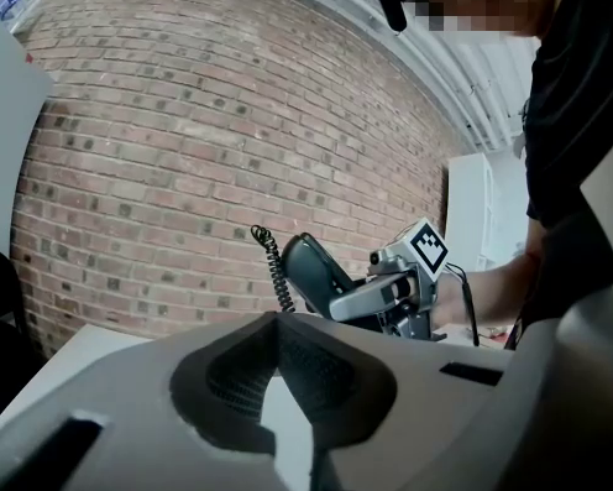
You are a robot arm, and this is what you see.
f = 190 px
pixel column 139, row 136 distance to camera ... 36.5 cm.
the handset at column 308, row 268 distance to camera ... 22.0 cm.
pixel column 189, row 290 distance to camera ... 52.1 cm.
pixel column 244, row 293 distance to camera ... 61.4 cm.
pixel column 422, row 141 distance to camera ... 106.0 cm.
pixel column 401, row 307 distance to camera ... 23.1 cm.
